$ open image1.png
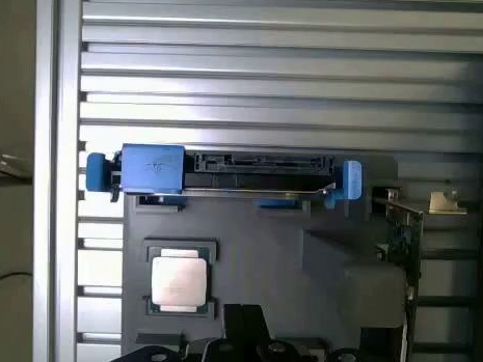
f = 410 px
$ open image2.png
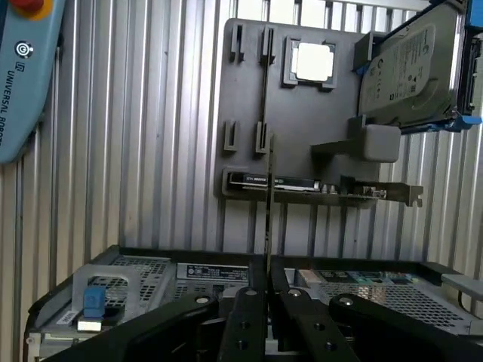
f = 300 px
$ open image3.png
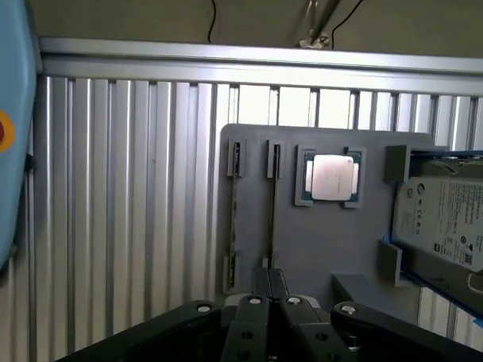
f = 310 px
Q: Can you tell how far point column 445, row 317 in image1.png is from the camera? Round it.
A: Point column 445, row 317 in image1.png lies at roughly 34 centimetres from the camera.
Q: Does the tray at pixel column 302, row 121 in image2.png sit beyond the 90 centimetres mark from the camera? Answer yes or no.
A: no
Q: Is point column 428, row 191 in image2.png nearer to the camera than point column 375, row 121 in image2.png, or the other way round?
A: In the depth comparison of point column 375, row 121 in image2.png and point column 428, row 191 in image2.png, the closer one is point column 375, row 121 in image2.png.
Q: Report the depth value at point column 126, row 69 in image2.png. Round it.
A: The distance between the lens and point column 126, row 69 in image2.png is 35 centimetres.
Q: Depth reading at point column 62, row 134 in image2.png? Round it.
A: Point column 62, row 134 in image2.png appears at a camera distance of 35 centimetres.
